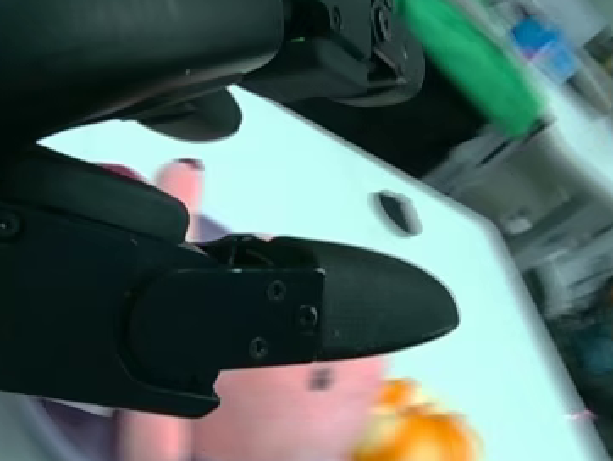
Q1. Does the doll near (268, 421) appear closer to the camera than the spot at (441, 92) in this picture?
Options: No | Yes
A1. Yes

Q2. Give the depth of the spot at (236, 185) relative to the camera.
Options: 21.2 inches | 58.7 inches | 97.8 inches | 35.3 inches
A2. 21.2 inches

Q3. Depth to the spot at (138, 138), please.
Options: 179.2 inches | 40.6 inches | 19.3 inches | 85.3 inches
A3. 19.3 inches

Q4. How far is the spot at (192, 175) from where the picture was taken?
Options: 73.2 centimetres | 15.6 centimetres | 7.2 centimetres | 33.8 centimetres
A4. 33.8 centimetres

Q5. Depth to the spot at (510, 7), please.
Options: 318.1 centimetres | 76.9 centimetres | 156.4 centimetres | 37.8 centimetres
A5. 156.4 centimetres

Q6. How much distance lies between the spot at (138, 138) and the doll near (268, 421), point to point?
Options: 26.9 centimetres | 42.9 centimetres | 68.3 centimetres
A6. 26.9 centimetres

